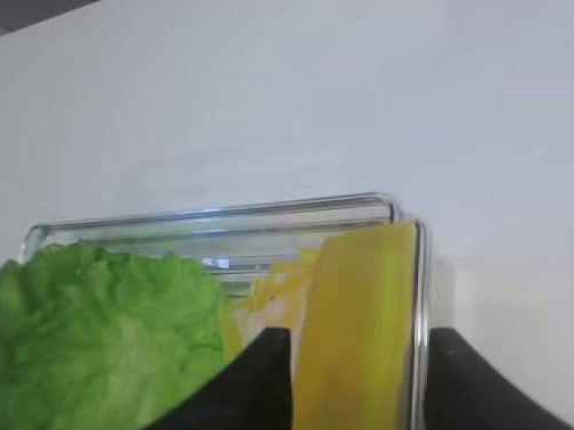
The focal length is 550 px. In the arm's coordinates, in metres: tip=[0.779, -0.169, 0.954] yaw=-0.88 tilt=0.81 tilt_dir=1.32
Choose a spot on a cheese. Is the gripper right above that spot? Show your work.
Cheese: at (353, 374)
Where the gripper would land: (511, 383)
Error right in the picture ≈ -0.028 m
Error up in the picture ≈ 0.001 m
Picture right, in the arm's axes = (cos(yaw), sin(yaw)) = (cos(-0.88), sin(-0.88)) = (0.637, -0.771)
Picture up, in the arm's axes = (-sin(yaw), cos(yaw)) = (0.771, 0.637)
Move = error right · picture right + error up · picture up = -0.028 · (0.637, -0.771) + 0.001 · (0.771, 0.637) = (-0.017, 0.022) m
Target = tip + move = (0.779, -0.169) + (-0.017, 0.022) = (0.762, -0.147) m
Length of the move = √((-0.017)² + 0.022²) = 0.028 m
Lined up (within 0.02 m)? 0.028 ≥ 0.02, so no
